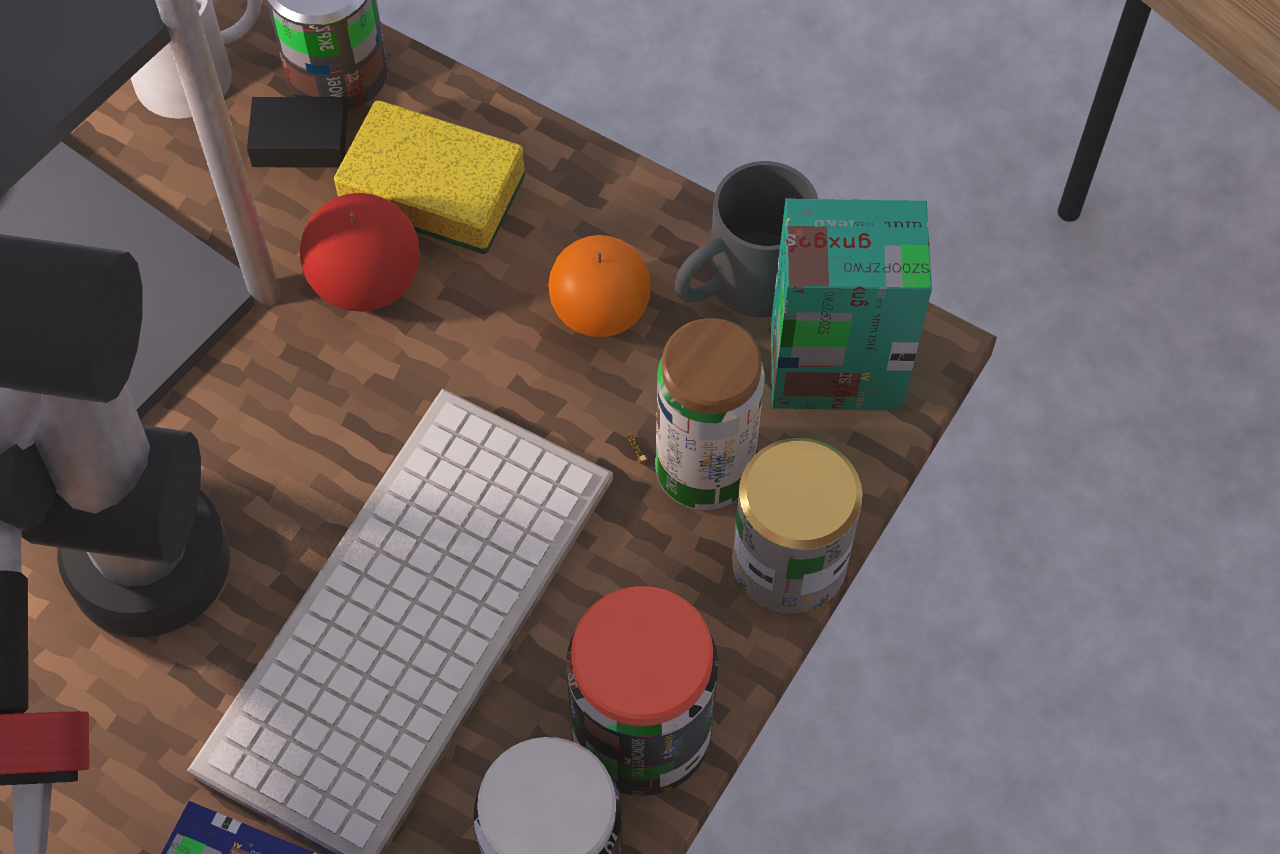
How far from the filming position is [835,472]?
4.131 feet

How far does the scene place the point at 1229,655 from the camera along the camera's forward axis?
2.312 m

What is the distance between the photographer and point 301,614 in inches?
51.94

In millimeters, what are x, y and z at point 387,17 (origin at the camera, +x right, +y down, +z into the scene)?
(-327, -530, 2710)

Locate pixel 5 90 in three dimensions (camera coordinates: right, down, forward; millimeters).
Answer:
(-347, -184, 1145)

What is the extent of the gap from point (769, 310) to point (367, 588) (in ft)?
1.096

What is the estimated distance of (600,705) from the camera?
1.164m

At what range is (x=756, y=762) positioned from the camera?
88.76 inches

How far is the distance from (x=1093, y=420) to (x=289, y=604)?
4.412 feet

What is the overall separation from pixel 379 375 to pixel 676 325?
0.205 metres

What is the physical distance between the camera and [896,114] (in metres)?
2.643

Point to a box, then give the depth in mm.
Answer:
[849,303], 1278 mm

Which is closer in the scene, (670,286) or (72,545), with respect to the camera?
(72,545)

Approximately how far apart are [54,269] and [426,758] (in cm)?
39.4

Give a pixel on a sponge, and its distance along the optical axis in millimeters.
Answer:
[434, 174], 1445 millimeters

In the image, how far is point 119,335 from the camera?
1091mm

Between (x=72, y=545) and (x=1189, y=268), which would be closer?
(x=72, y=545)

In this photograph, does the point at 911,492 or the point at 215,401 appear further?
the point at 911,492

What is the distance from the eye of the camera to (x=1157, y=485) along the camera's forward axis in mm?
2407
